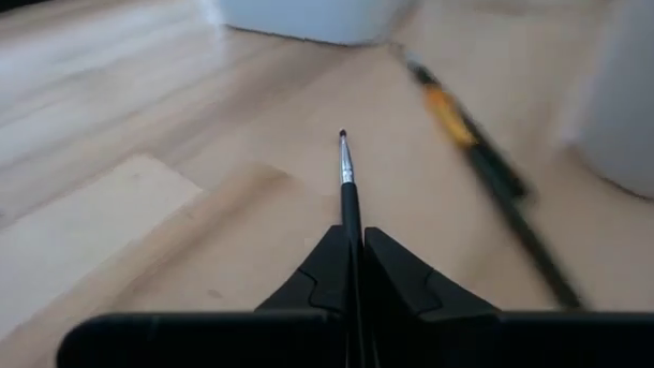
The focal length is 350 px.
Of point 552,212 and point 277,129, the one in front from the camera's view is point 552,212.
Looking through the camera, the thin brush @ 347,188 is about 12.3 cm away.
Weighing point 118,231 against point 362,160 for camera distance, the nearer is point 118,231.
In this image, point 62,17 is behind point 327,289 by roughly 18.4 cm.
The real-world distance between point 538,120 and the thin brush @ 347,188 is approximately 10.5 cm.
